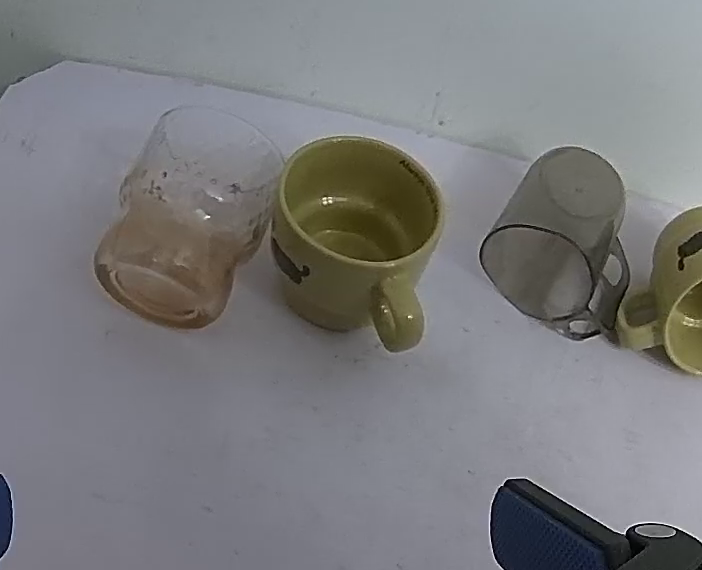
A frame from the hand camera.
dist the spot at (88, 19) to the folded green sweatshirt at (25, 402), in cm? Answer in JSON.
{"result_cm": null}
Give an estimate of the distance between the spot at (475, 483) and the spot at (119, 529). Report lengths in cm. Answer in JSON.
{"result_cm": 18.9}
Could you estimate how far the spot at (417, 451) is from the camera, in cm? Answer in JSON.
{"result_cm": 39.7}
